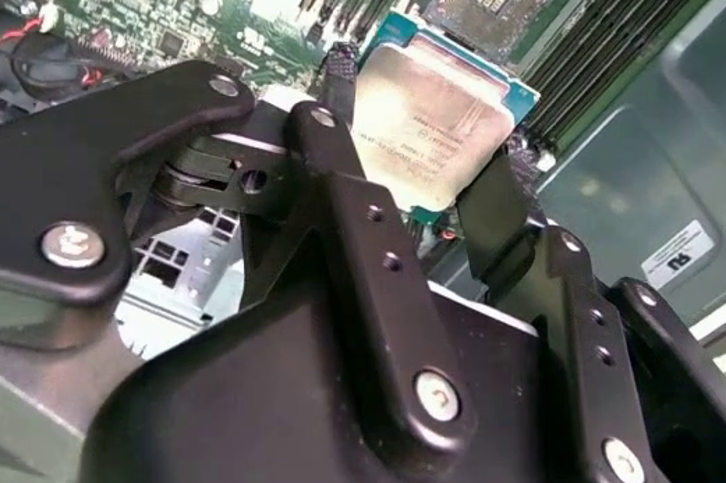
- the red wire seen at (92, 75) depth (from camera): 30.4 cm
